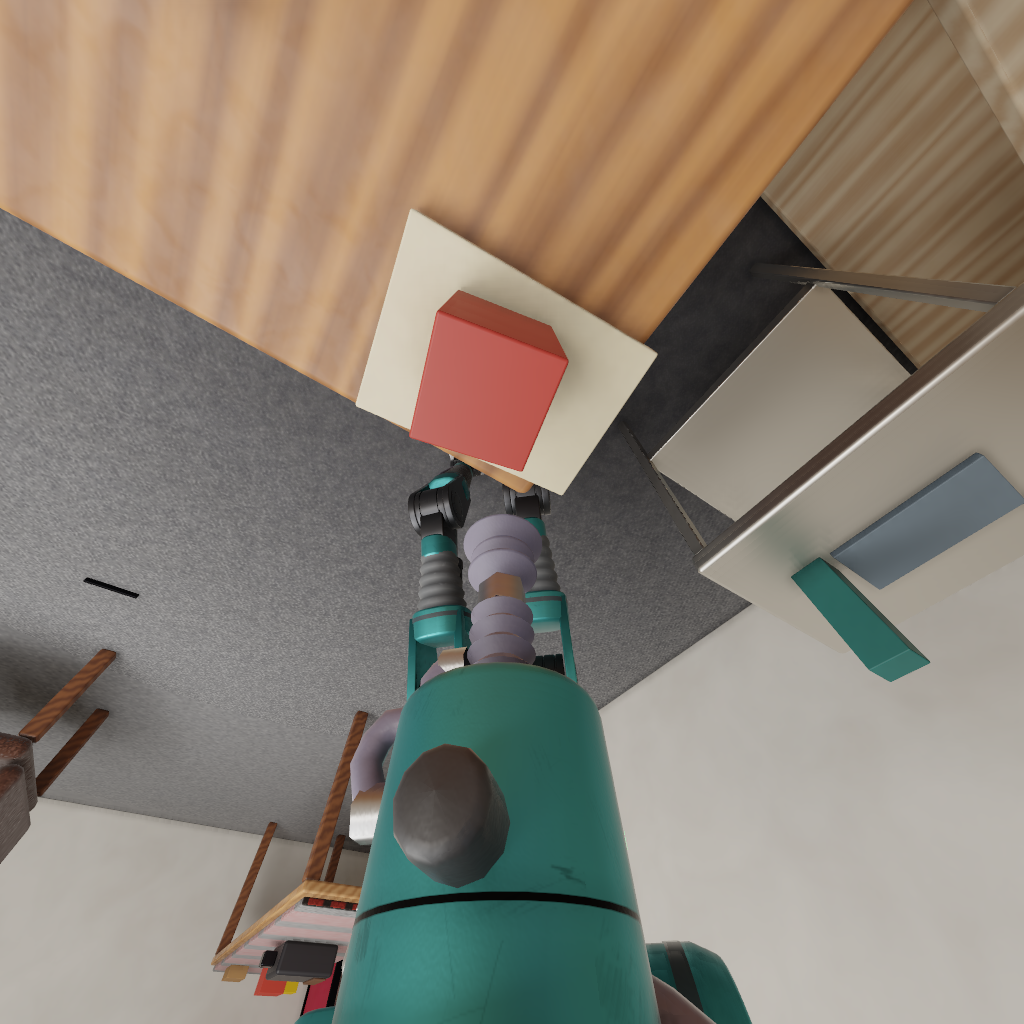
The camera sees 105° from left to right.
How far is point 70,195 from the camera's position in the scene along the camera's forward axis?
0.928 ft

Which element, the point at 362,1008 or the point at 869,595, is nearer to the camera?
the point at 362,1008

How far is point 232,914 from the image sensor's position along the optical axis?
2591 millimetres

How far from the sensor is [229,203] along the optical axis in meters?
0.29

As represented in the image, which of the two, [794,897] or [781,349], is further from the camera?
[794,897]

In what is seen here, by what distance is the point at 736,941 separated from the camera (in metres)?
1.20

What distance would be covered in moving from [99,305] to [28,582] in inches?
51.05

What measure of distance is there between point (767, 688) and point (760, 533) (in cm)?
117.4

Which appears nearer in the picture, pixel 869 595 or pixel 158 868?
pixel 869 595

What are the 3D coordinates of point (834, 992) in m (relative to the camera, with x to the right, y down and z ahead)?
(0.821, 1.223, 0.996)

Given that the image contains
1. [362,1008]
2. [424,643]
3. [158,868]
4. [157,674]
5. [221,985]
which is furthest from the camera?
[158,868]

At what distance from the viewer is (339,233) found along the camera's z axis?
0.975 ft

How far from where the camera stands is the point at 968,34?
1.210ft

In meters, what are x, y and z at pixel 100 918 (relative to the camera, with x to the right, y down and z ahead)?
(-2.627, 2.595, 2.497)

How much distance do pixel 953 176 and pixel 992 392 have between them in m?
0.73

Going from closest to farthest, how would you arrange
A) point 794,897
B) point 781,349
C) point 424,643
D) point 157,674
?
point 424,643 < point 781,349 < point 794,897 < point 157,674

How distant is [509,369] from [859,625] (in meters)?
0.65

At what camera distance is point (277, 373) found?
3.590 feet

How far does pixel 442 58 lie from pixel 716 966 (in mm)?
616

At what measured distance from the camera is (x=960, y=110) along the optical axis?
0.77 m

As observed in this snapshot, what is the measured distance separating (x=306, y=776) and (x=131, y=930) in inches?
58.18

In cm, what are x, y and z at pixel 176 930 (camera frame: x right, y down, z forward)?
(-224.9, 280.5, 262.2)

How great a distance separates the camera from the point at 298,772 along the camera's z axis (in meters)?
2.53
